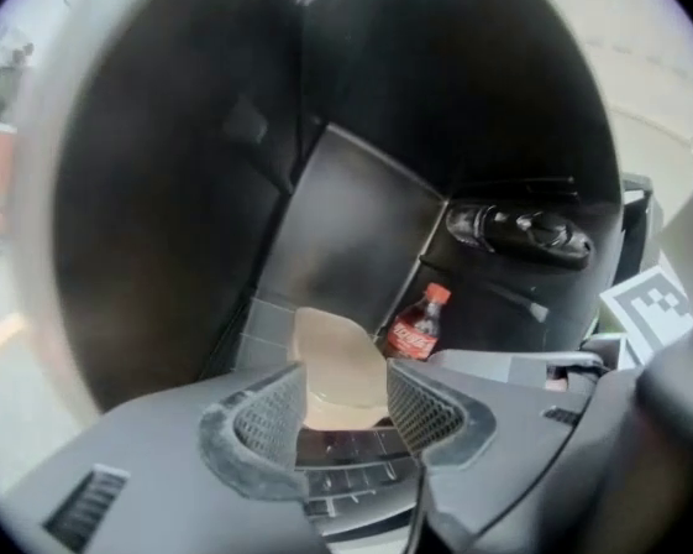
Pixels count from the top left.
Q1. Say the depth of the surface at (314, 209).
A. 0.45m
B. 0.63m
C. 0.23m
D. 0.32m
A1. D

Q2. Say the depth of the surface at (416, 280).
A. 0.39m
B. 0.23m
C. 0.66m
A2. A

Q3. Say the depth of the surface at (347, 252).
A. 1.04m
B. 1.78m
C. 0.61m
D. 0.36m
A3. D

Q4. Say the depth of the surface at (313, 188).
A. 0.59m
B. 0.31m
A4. B

